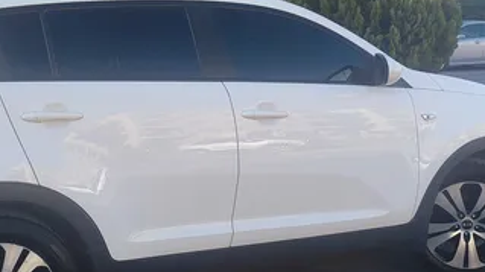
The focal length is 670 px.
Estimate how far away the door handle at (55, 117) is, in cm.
267.7
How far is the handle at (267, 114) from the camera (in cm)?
314.7
